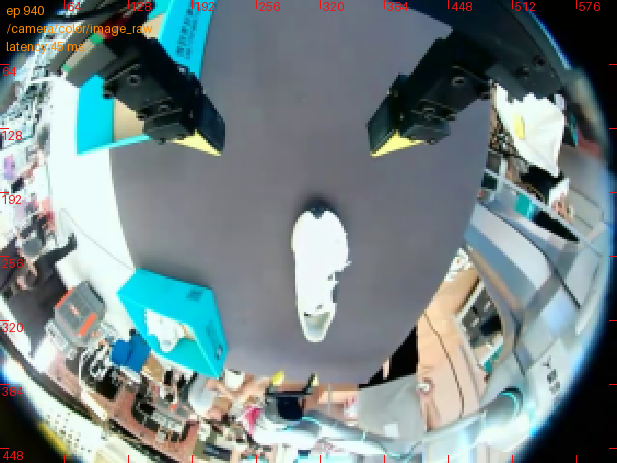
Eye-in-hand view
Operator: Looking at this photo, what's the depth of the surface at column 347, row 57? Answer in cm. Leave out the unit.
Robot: 26.1
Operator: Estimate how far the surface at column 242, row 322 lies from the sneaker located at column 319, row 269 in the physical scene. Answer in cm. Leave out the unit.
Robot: 38.0
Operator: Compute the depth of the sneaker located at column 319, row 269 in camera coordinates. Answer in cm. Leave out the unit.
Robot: 35.2
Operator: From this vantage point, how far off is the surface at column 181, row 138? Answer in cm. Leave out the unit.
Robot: 7.7
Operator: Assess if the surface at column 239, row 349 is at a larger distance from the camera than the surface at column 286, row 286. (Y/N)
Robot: Y.
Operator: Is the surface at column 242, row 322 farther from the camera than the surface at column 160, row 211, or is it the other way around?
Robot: surface at column 242, row 322
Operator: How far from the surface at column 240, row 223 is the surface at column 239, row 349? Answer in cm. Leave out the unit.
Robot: 55.0
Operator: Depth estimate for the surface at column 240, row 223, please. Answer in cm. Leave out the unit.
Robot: 42.3
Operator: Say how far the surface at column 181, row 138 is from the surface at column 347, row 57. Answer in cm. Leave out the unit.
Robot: 35.0
